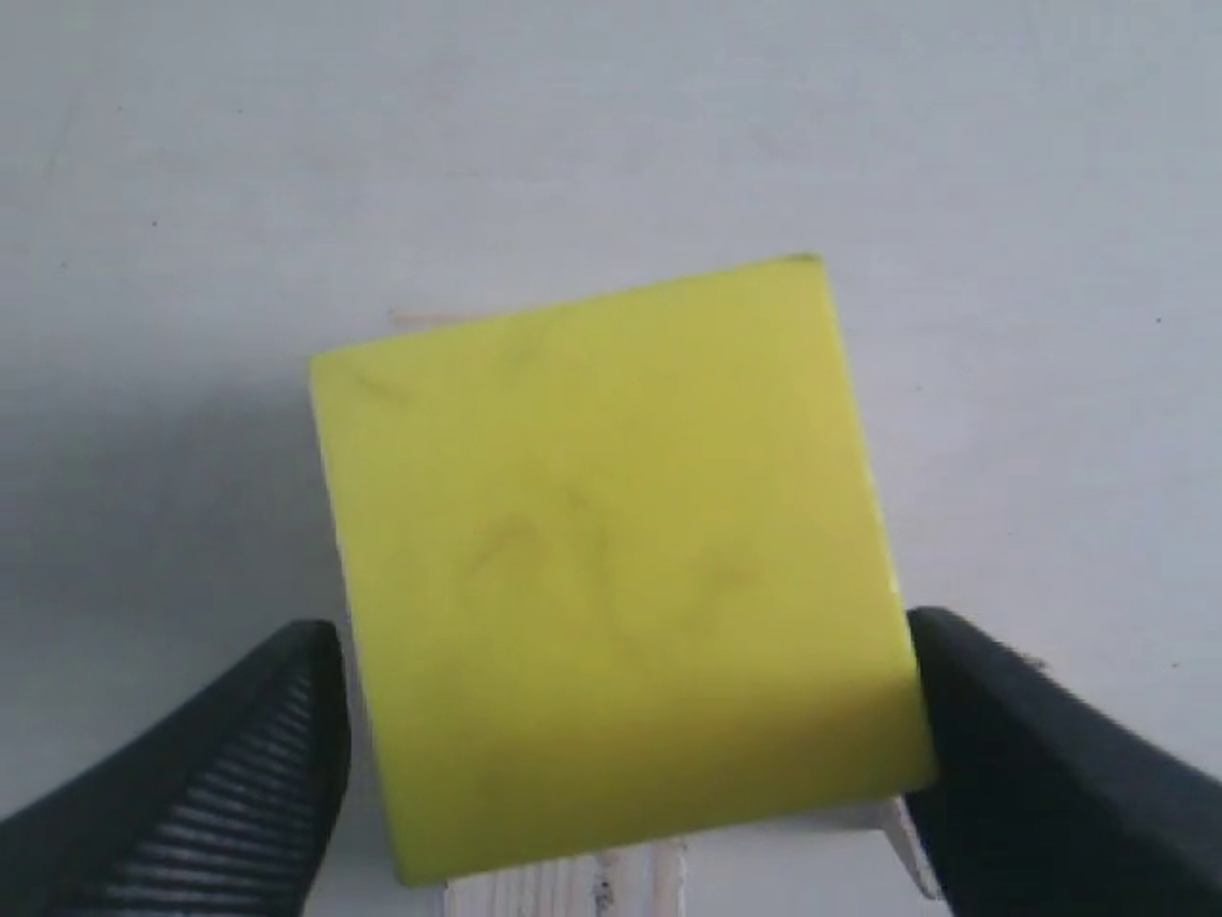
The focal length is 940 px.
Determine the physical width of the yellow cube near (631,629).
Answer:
Somewhere near 0.058 m.
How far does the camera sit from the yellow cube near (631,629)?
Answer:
0.101 m or so.
